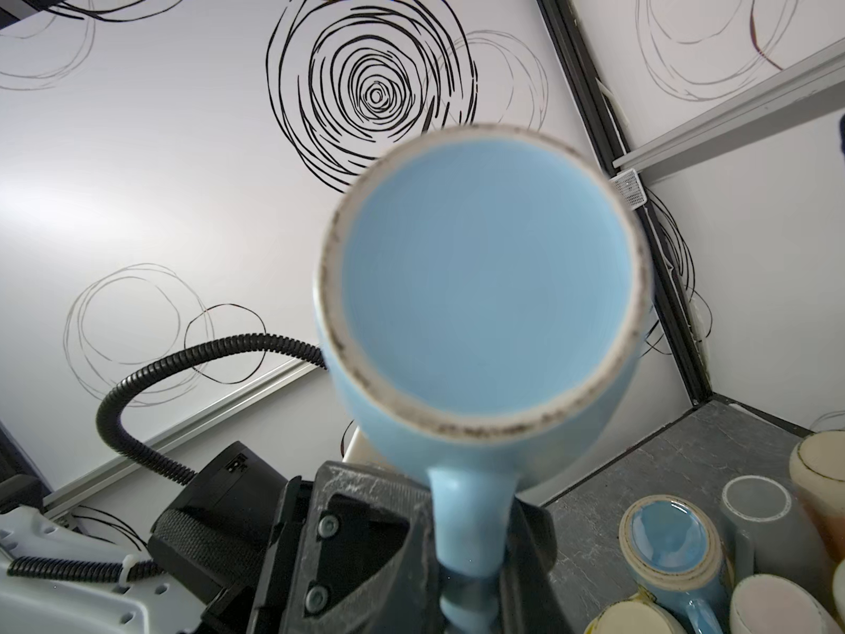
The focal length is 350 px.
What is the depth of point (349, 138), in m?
0.553
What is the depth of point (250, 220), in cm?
53.9
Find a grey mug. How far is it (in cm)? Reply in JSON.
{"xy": [777, 542], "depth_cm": 30.5}
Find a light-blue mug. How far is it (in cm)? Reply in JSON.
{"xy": [671, 542], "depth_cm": 31.7}
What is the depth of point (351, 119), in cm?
55.2
